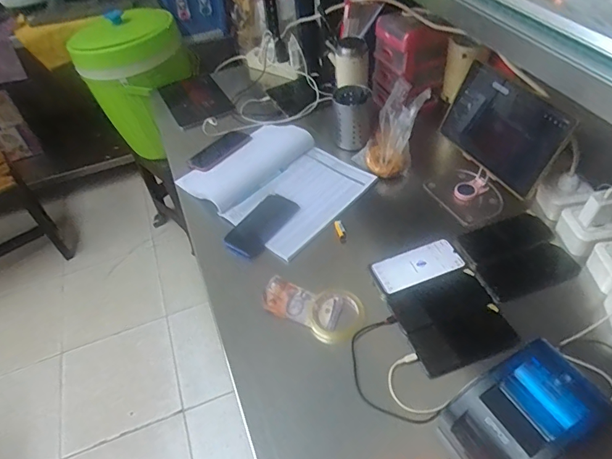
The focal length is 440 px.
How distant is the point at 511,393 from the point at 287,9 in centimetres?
155.4

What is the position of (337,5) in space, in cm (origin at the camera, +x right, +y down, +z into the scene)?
(8.4, -58.9, 115.3)

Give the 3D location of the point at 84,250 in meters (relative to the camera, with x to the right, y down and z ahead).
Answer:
(-0.900, 0.084, 1.795)

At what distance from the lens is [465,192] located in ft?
3.070

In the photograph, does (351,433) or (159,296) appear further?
(159,296)

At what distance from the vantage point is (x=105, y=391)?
57.41 inches

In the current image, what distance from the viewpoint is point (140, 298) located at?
1.667 metres

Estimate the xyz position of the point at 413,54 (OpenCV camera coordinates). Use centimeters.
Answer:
(25.1, -40.8, 102.1)

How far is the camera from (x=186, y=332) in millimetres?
1566

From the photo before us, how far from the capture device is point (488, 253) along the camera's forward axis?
0.848 metres

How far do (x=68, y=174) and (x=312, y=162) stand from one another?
1322mm

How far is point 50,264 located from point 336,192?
134.0cm

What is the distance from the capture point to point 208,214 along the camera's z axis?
93.3 cm

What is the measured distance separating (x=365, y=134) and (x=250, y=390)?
2.132 feet

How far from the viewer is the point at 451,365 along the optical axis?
0.700m

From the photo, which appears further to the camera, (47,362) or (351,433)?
(47,362)

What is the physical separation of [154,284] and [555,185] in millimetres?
1404

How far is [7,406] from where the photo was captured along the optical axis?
4.736 ft

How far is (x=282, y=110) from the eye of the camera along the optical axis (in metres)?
1.252

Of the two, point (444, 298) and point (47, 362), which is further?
point (47, 362)

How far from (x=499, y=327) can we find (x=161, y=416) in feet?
3.618

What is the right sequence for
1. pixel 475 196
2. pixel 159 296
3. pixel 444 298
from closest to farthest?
pixel 444 298
pixel 475 196
pixel 159 296

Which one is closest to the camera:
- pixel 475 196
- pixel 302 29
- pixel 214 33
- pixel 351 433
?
pixel 351 433
